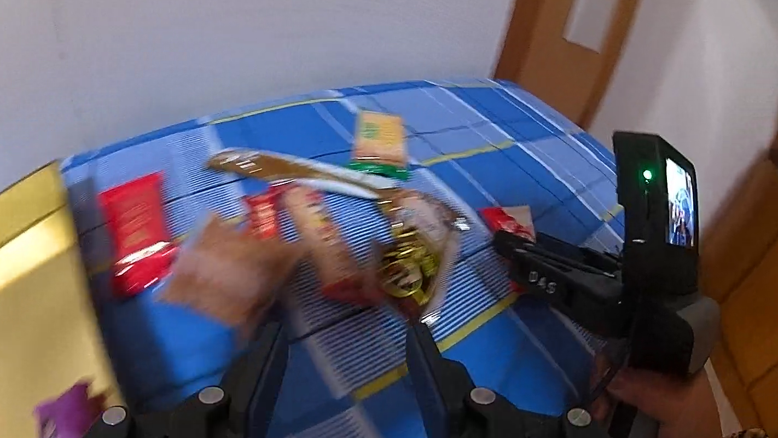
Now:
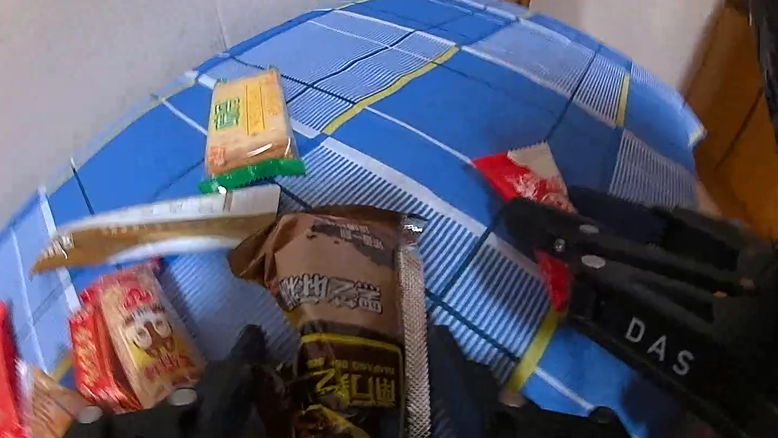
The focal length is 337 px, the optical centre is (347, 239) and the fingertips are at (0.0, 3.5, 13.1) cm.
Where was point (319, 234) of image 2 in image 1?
[422, 199]
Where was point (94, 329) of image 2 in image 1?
[273, 205]
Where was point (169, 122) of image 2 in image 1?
[321, 117]
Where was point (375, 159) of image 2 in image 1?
[448, 187]
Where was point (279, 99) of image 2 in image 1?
[401, 135]
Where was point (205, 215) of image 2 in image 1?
[353, 178]
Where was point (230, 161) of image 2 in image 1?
[369, 157]
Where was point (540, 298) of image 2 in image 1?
[507, 286]
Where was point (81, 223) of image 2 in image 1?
[261, 150]
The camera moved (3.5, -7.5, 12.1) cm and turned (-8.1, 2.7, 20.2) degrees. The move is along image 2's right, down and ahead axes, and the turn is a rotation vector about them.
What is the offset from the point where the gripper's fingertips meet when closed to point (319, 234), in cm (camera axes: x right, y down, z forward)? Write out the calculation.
Same point in image 1: (422, 199)
Lens distortion: small
Corrected for the turn = (422, 199) rotated by (8.1, -2.7, -20.2) degrees = (381, 130)
Parallax in y = 130 - 234 = -104 px
Pixels from centre = 130 - 239 = -109 px
Depth = (focal length · move down - pixels from centre · move ahead) / parallax = (337 · (-7.5) - (-109) · 12.1) / (-104) = (-2527.5 - (-1318.9)) / (-104) = -1208.6 / (-104) = 11.6 cm
Right of the camera = (x - centre x) · depth / focal length = (319 - 347) · 11.6 / 337 = -1.0 cm
Down from the camera = (y - centre y) · depth / focal length = (234 - 239) · 11.6 / 337 = -0.2 cm
From the fingertips = (right, down, depth) - fingertips = (-1.0, -0.2, 11.6) - (0.0, 3.5, 13.1) = (-1.0, -3.7, -1.5) cm
Is that point where the fingertips would close? no
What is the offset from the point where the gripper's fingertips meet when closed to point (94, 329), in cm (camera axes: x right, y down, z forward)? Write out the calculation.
Same point in image 1: (273, 205)
Lens distortion: too large to triangulate
Depth by eye ≈ 11.3 cm
Right of the camera ≈ -11.1 cm
Down from the camera ≈ 4.0 cm
From the fingertips = (right, down, depth) - fingertips = (-11.1, 4.0, 11.3) - (0.0, 3.5, 13.1) = (-11.1, 0.5, -1.8) cm
Is that point where the fingertips would close? no
